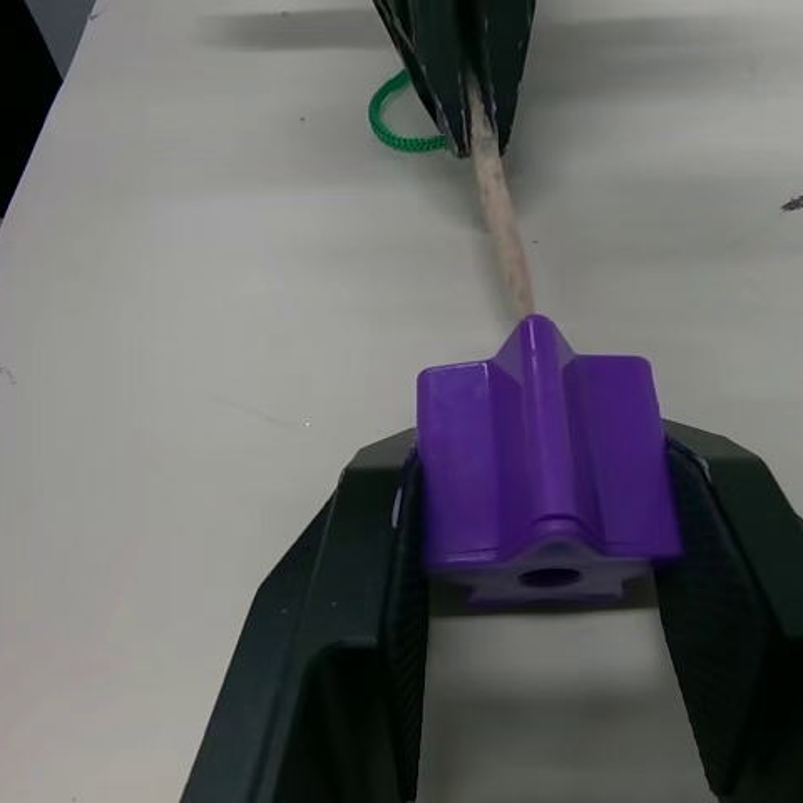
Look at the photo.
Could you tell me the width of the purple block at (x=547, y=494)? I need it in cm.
3.0
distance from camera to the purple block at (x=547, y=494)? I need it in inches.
2.7
